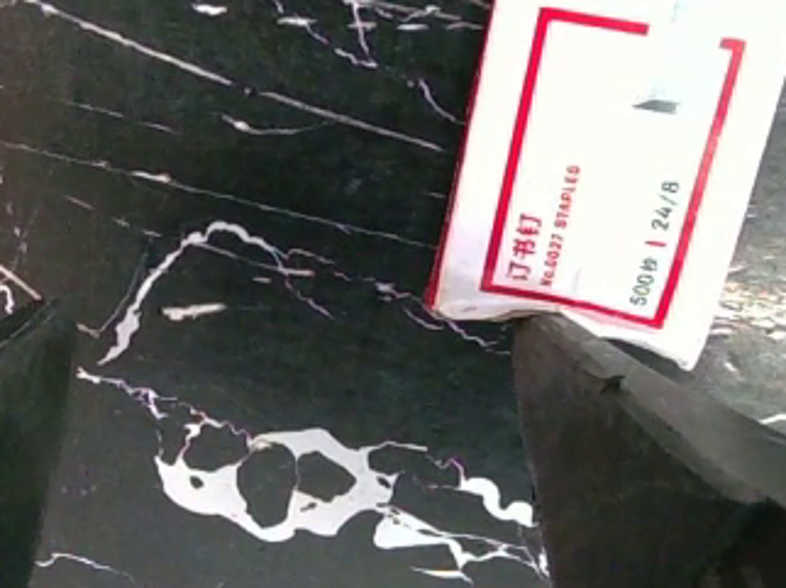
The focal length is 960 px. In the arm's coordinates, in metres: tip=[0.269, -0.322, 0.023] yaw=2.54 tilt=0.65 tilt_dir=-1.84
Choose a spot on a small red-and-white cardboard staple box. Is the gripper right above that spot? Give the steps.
Small red-and-white cardboard staple box: pixel (626, 130)
Going straight down, the gripper lands at: (306, 299)
Gap right in the picture ~ 0.047 m
Gap up in the picture ~ 0.034 m
Picture right, in the arm's axes = (cos(yaw), sin(yaw)) = (cos(2.54), sin(2.54)) = (-0.824, 0.566)
Picture up, in the arm's axes = (-sin(yaw), cos(yaw)) = (-0.566, -0.824)
Move = gap right * picture right + gap up * picture up = 0.047 * (-0.824, 0.566) + 0.034 * (-0.566, -0.824) = (-0.058, -0.001) m
New position = tip + move = (0.269, -0.322) + (-0.058, -0.001) = (0.211, -0.323) m
Length of the move = sqrt((-0.058)**2 + (-0.001)**2) = 0.058 m
Lined up (within 0.02 m)? 0.058 >= 0.02, so no
